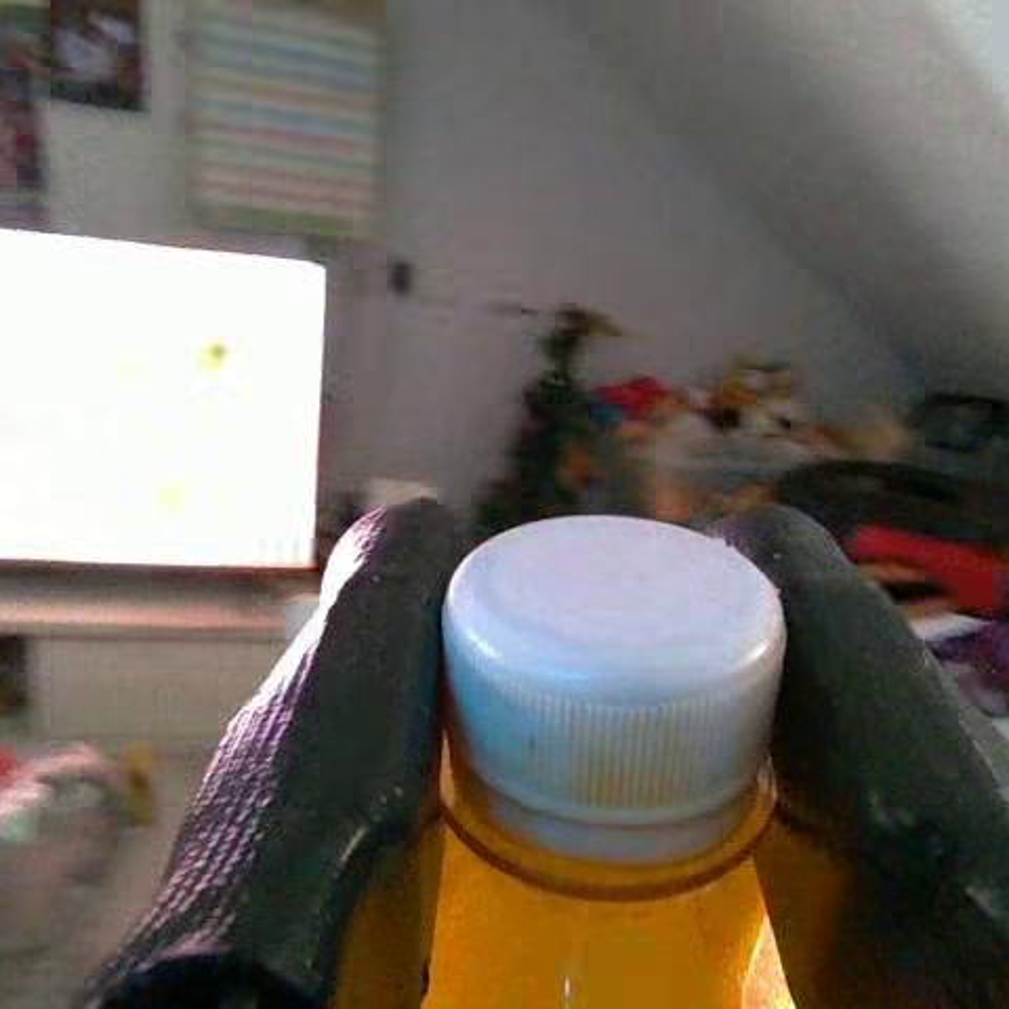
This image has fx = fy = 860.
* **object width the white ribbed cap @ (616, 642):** 2.5 centimetres.
